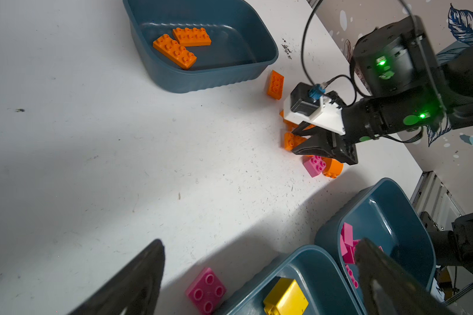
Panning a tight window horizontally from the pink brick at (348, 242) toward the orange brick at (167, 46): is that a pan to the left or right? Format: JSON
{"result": "left"}
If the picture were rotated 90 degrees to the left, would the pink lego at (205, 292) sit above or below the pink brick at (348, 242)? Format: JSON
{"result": "below"}
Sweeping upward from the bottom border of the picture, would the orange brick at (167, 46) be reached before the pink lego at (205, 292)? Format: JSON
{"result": "no"}
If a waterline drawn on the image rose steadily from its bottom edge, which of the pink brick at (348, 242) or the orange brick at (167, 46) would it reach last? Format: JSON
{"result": "the orange brick"}
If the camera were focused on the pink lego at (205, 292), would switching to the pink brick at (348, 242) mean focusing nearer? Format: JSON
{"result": "no"}
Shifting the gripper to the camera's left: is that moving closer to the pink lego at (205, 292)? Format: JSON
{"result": "yes"}
